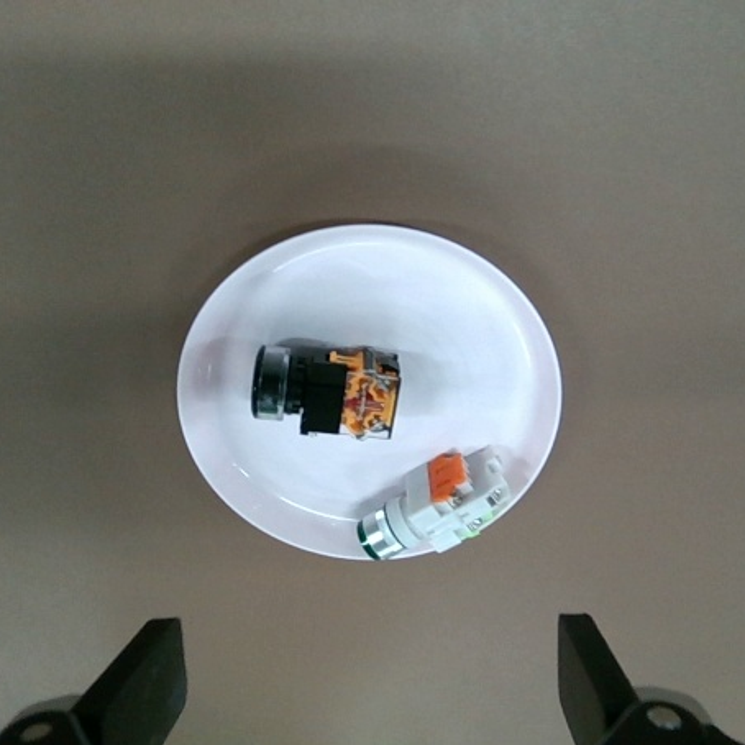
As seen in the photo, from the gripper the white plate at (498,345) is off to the right.
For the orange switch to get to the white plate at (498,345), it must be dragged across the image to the right.
